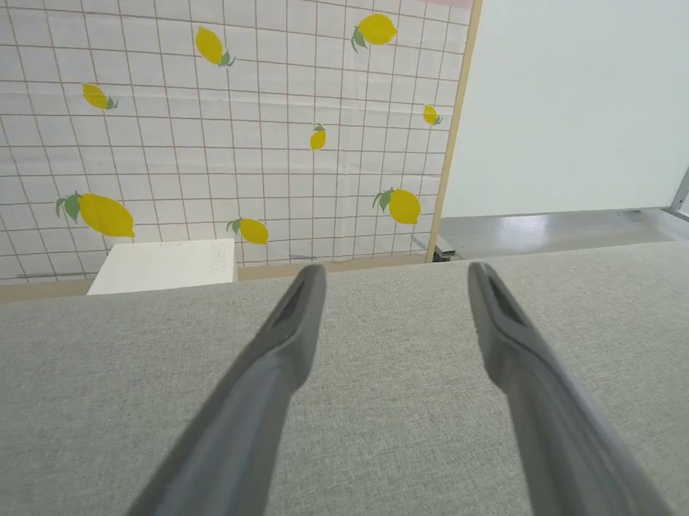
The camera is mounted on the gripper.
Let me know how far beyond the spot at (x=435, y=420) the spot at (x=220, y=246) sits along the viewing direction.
58.9 centimetres

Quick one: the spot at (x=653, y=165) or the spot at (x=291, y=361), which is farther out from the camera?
the spot at (x=653, y=165)

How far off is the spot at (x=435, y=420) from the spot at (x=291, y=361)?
14.2 centimetres

